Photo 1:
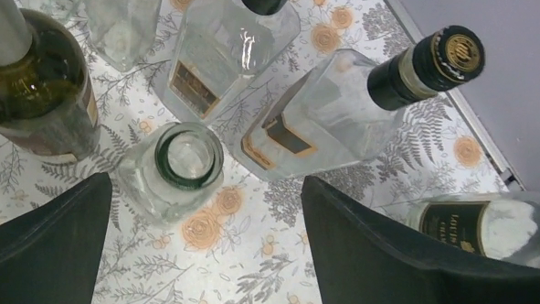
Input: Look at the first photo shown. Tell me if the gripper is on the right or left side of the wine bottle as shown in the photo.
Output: right
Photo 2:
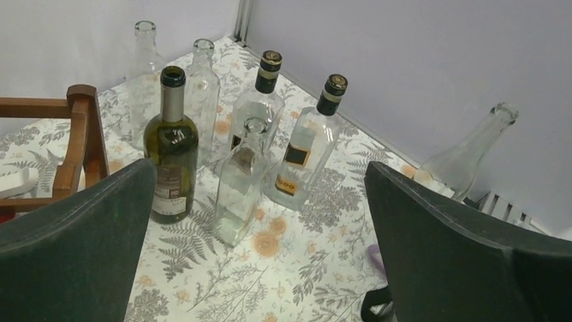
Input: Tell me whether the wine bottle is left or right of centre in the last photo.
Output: left
